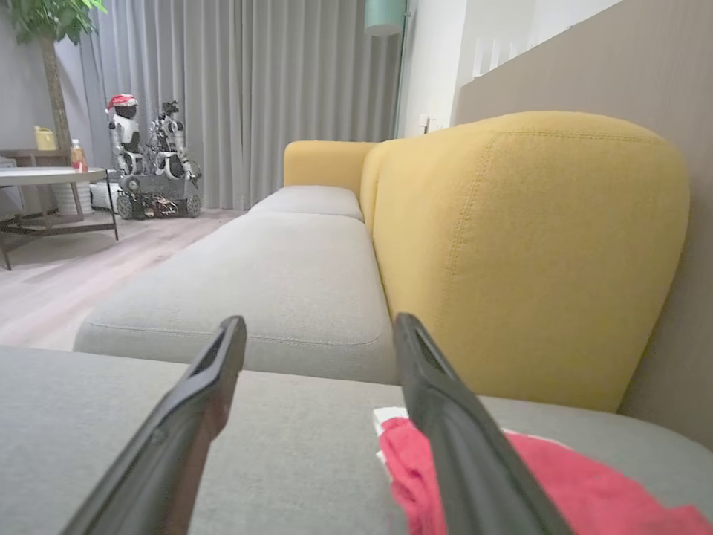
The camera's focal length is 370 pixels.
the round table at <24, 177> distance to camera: 163cm
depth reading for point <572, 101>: 82cm
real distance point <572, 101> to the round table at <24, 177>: 222cm
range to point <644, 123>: 62cm
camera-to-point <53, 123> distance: 287cm
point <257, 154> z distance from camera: 362cm
